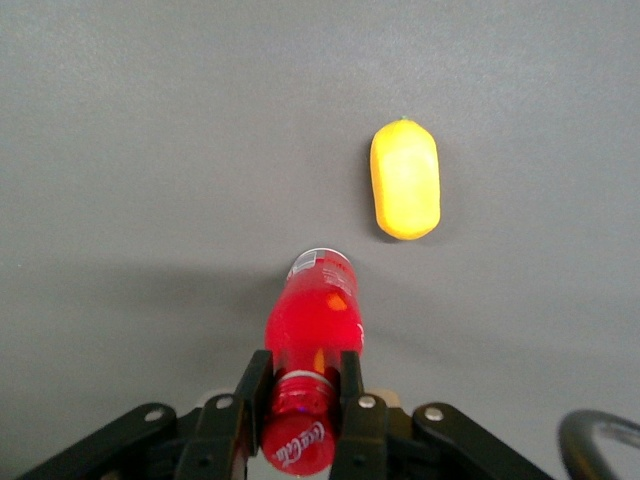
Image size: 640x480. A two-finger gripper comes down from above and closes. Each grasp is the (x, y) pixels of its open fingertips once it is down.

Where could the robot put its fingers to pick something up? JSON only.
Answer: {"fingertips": [[355, 185], [443, 175]]}

